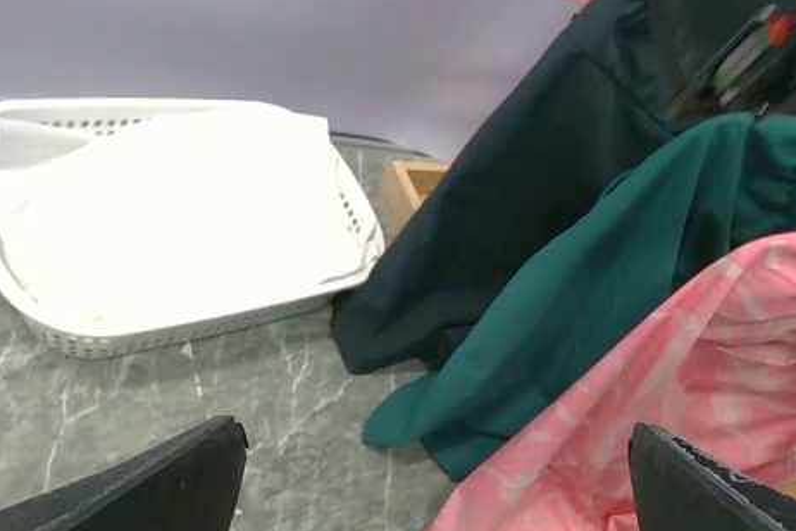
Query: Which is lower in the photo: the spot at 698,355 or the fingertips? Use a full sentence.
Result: In the photo, the fingertips appear lower than the spot at 698,355.
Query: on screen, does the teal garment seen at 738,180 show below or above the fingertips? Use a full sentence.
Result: The teal garment seen at 738,180 appears above the fingertips in the photo.
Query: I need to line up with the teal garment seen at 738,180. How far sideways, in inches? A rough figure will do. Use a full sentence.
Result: To line the gripper up with the teal garment seen at 738,180, it needs to move 7in to the right.
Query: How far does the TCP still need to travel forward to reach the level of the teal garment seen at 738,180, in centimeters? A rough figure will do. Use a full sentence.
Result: Along the gripper's pointing direction, the teal garment seen at 738,180 lies ahead of the fingertips by 31cm.
